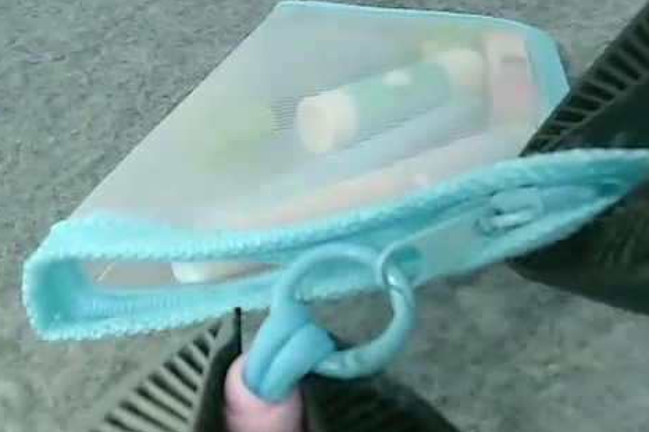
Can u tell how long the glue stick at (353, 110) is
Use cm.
about 7.5cm
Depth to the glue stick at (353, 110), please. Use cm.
about 23.5cm
